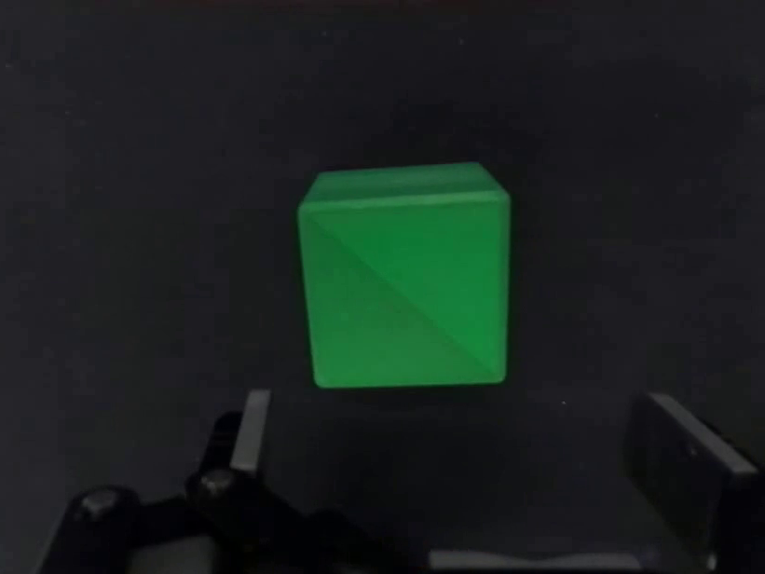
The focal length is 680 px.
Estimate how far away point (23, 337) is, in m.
0.250
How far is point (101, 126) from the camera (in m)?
0.216
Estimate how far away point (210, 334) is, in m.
0.243
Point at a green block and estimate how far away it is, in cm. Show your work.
Position in the image: (406, 289)
Edge pixels: (303, 279), (509, 273)
Span in pixels = sqrt((509 - 303)**2 + (279 - 273)**2) = 206 px
Real span ~ 5.0 cm
Depth = focal length * real span / span in pixels = 680 * 5.0 / 206 = 16.5 cm
